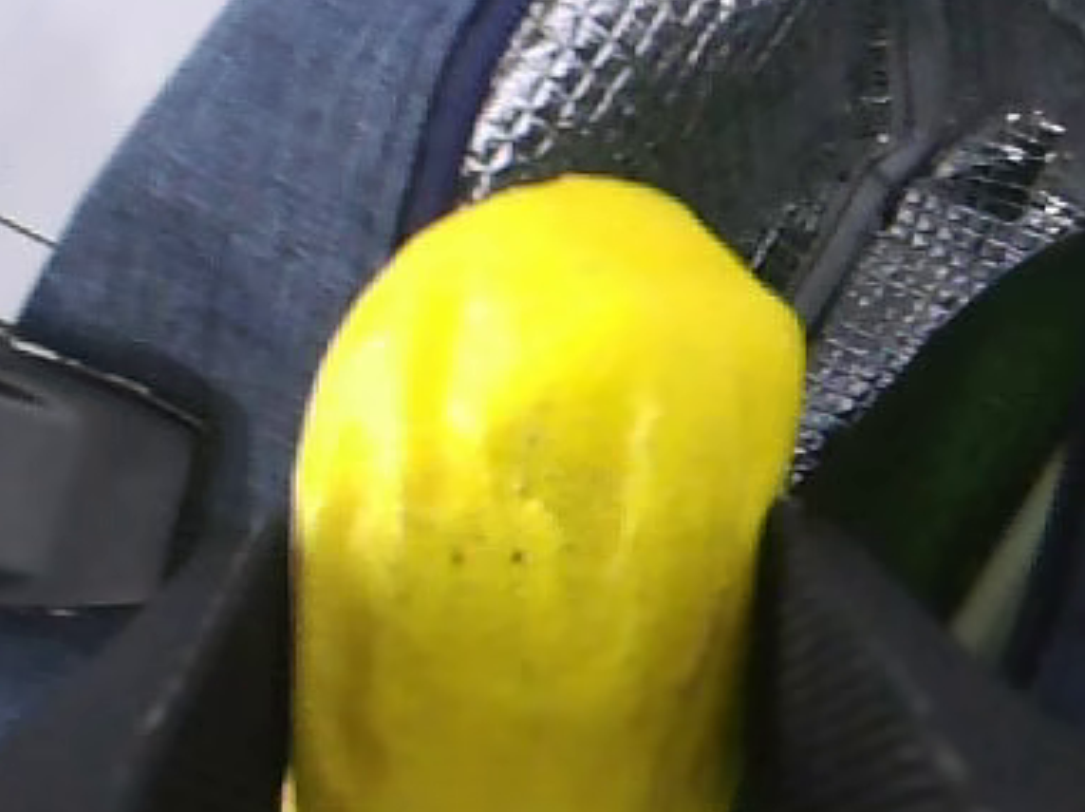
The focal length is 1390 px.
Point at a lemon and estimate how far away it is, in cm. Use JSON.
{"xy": [536, 574], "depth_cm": 10.3}
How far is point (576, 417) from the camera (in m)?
0.10
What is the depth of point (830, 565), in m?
0.11
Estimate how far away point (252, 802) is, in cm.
11.2
